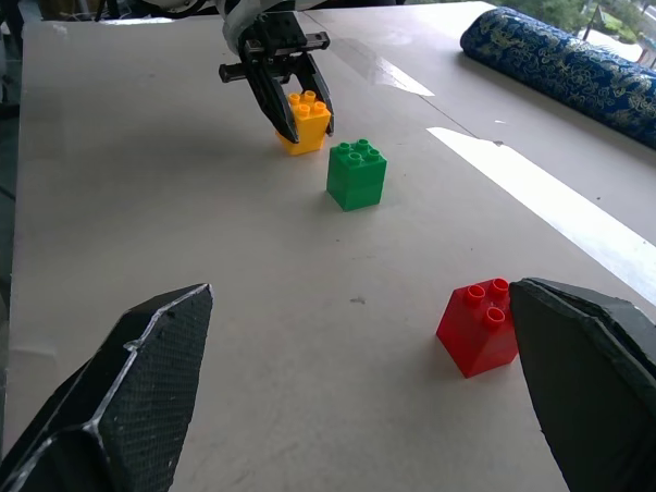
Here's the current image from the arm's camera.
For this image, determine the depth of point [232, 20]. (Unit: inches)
The range from the camera to point [232, 20] is 13.4 inches.

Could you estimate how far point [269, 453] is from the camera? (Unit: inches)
Point [269, 453] appears at a camera distance of 7.1 inches.

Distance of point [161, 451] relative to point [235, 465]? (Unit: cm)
The Euclidean distance from point [235, 465] to point [161, 451] measures 11.8 centimetres.

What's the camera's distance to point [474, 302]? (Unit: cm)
Point [474, 302] sits 20.2 centimetres from the camera.

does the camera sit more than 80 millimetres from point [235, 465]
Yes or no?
yes

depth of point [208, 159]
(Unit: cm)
Point [208, 159] appears at a camera distance of 34.0 centimetres.

